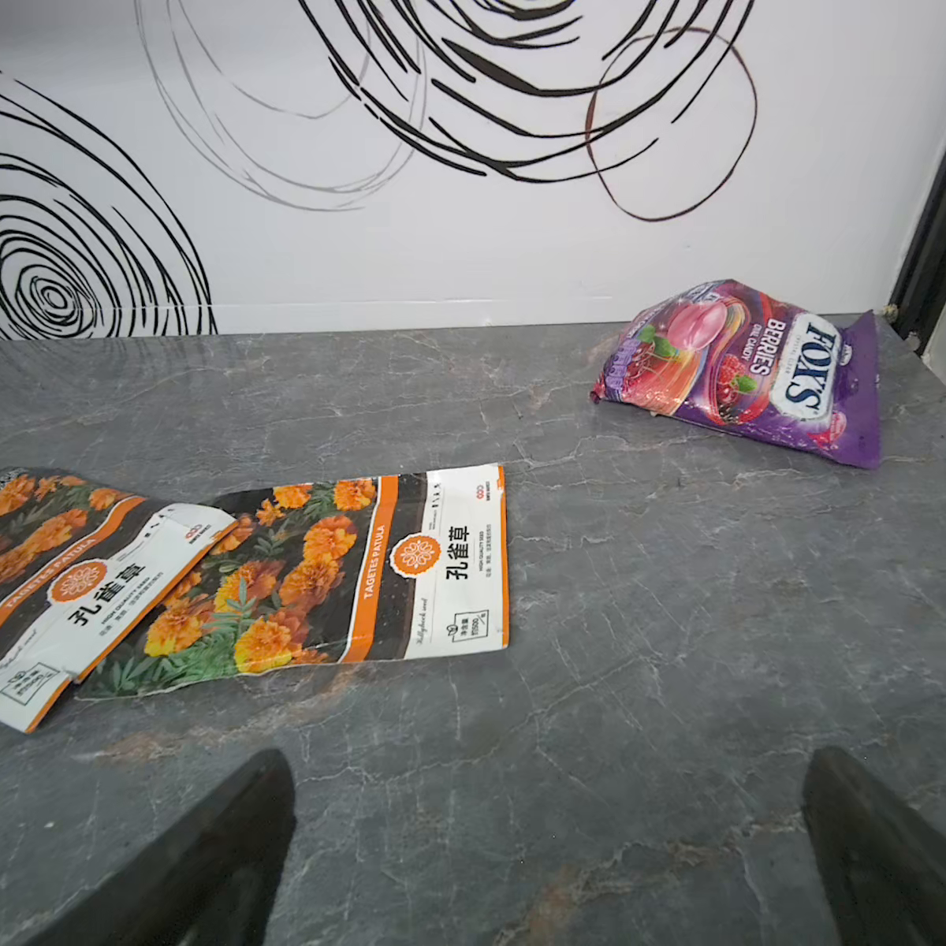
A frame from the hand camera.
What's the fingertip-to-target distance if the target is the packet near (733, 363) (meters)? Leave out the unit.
0.28
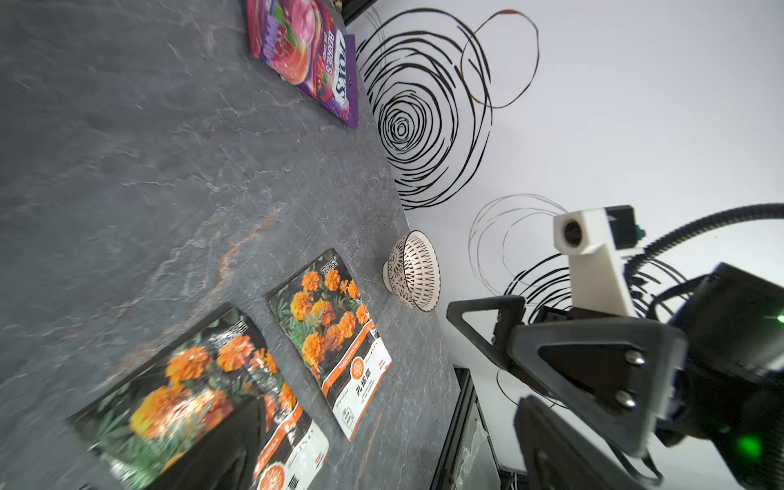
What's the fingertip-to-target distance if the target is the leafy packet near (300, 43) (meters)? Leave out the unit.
0.36
